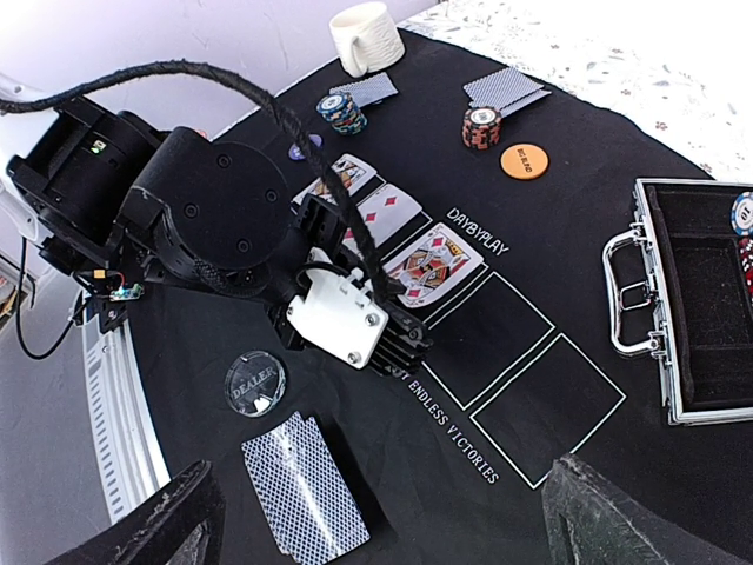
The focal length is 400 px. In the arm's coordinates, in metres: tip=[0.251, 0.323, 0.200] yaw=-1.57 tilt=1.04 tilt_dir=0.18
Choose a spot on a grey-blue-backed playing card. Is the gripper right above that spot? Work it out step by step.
Grey-blue-backed playing card: pixel (310, 509)
Spot straight below the gripper: (464, 498)
Offset right in the image ≈ -0.107 m
Offset up in the image ≈ -0.006 m
Image right, in the arm's axes = (cos(yaw), sin(yaw)) = (cos(-1.57), sin(-1.57)) = (0.001, -1.000)
Image up, in the arm's axes = (-sin(yaw), cos(yaw)) = (1.000, 0.001)
Move = offset right * image right + offset up * image up = -0.107 * (0.001, -1.000) + (-0.006) * (1.000, 0.001) = (-0.006, 0.107) m
Goal = tip + move = (0.251, 0.323) + (-0.006, 0.107) = (0.245, 0.430) m
Length of the move = sqrt((-0.006)^2 + 0.107^2) = 0.107 m
Lined up (within 0.02 m)? 0.107 >= 0.02, so no
